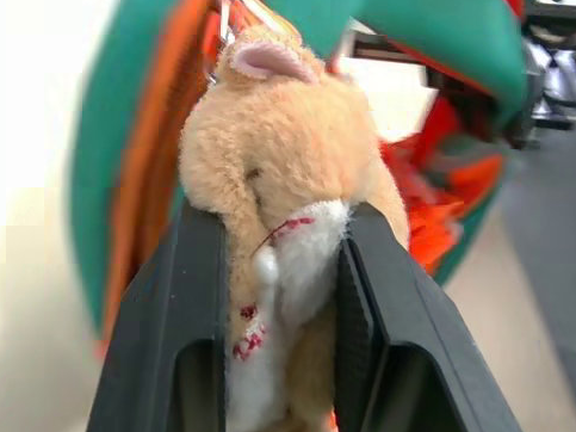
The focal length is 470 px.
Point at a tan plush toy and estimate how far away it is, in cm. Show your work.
Pixel: (280, 156)
Opposite edges: (266, 29), (329, 419)
Size in pixels = √((329 - 266)² + (419 - 29)²) = 395 px
Actual size ≈ 6.7 cm
Depth = focal length × actual size / size in pixels = 470 × 6.7 / 395 = 8.0 cm
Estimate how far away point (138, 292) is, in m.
0.065
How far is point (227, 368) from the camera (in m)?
0.072
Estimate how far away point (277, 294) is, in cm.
7.4
